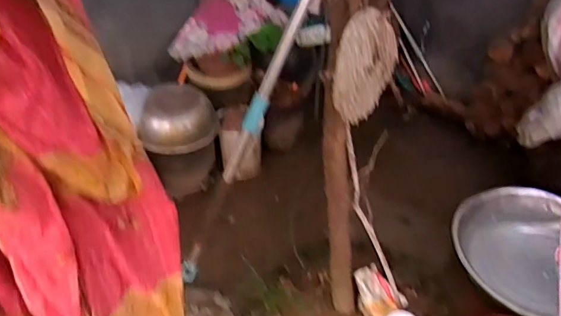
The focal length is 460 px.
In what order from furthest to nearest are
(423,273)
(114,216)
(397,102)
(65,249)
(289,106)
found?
(397,102) > (289,106) > (423,273) > (114,216) > (65,249)

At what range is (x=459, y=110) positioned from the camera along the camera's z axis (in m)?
2.325

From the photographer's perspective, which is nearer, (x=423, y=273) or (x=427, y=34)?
(x=423, y=273)

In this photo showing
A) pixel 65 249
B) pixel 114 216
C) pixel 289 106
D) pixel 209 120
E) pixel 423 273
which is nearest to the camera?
pixel 65 249

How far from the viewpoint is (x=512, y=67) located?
1.765m

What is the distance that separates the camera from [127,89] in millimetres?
1874

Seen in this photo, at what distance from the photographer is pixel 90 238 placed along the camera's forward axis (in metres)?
0.525

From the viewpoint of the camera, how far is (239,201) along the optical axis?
198.3cm

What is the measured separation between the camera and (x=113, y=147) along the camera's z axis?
1.604ft

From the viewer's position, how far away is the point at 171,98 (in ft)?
6.093

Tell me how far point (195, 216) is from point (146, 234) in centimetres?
144.1

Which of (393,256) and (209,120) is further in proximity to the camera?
(209,120)

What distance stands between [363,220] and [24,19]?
3.331 feet

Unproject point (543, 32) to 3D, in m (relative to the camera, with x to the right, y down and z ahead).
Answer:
(0.945, -0.451, 1.572)

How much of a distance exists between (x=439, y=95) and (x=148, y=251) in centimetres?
210.6

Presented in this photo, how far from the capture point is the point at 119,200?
51.6 centimetres

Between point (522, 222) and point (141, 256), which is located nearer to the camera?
point (141, 256)

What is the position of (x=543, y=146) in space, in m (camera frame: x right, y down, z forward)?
(1.012, -0.043, 1.685)

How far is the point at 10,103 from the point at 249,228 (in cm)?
156.2

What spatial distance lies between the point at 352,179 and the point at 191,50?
1021mm

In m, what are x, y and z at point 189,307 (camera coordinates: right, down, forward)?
(-0.296, 0.493, 1.546)

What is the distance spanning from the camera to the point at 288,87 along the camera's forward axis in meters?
2.103

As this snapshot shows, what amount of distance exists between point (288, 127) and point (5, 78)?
178.5 centimetres
